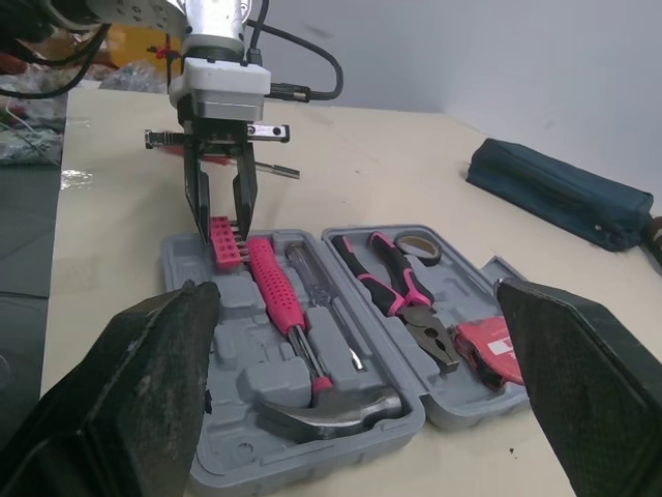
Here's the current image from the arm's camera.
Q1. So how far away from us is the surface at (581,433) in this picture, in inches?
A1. The camera is 2.7 inches from the surface at (581,433).

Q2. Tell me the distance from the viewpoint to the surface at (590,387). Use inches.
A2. About 2.6 inches from the camera.

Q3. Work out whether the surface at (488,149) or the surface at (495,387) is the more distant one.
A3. The surface at (488,149) is the more distant one.

